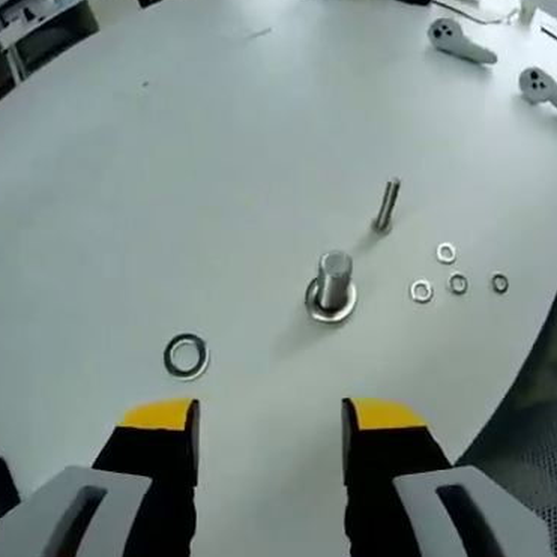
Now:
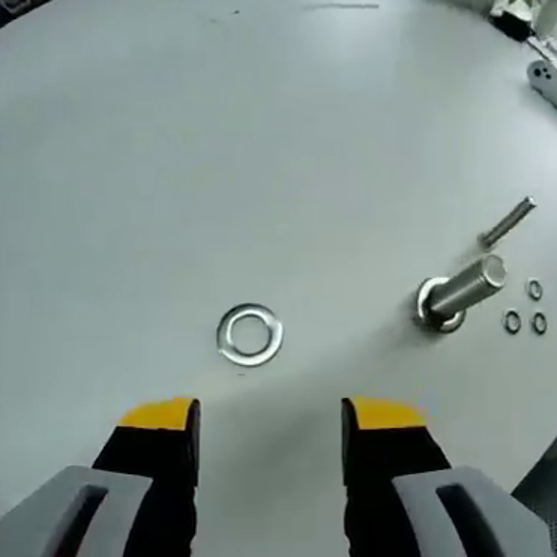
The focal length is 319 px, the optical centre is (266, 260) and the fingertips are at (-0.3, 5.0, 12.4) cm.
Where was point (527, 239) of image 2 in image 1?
[433, 207]
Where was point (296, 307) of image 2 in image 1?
[216, 329]
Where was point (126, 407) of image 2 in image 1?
[124, 410]
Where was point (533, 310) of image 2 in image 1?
[448, 274]
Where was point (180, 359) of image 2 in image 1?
[143, 384]
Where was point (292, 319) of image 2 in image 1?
[215, 337]
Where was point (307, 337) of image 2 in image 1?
[228, 349]
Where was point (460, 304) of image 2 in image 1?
[329, 295]
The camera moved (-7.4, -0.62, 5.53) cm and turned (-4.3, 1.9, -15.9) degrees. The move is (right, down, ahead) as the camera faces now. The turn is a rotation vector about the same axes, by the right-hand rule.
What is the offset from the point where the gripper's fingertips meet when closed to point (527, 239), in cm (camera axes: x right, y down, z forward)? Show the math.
In image 1: (433, 207)
Lens distortion: too large to triangulate
Depth ≈ 20.9 cm
Right of the camera ≈ 22.9 cm
Down from the camera ≈ -1.9 cm
From the fingertips = (right, down, depth) − fingertips = (22.9, -1.9, 20.9) − (-0.3, 5.0, 12.4) = (23.2, -6.9, 8.5) cm
Between the fingers? no
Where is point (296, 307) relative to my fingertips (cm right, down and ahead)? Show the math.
In image 1: (216, 329)
Lens distortion: small
Corrected for the turn = (216, 329) rotated by (4.3, -1.9, 15.9) degrees = (192, 287)
Shift in x = 192 − 296 = -104 px
Pixels from centre = 192 − 266 = -74 px
Depth = (focal length × move right − pixels from centre × move ahead) ÷ shift = (319 × (-7.4) − (-74) × 5.53) ÷ (-104) = (-2360.6 − (-409.22)) ÷ (-104) = -1951.38 ÷ (-104) = 18.8 cm
Right of the camera = (x − centre x) × depth ÷ focal length = (296 − 266) × 18.8 ÷ 319 = 1.8 cm
Down from the camera = (y − centre y) × depth ÷ focal length = (307 − 260) × 18.8 ÷ 319 = 2.8 cm
From the fingertips = (right, down, depth) − fingertips = (1.8, 2.8, 18.8) − (-0.3, 5.0, 12.4) = (2.1, -2.2, 6.4) cm
Between the fingers? no
